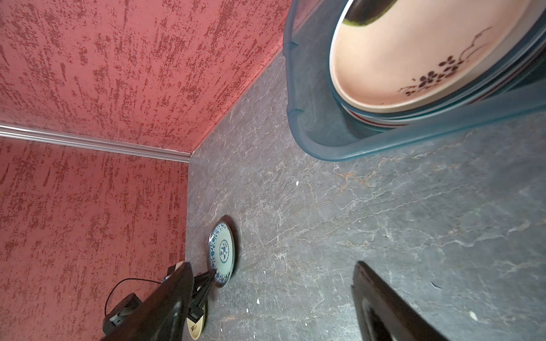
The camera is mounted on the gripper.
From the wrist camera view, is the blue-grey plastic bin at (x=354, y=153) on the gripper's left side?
No.
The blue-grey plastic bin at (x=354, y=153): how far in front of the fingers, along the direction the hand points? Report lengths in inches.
3.8 inches.
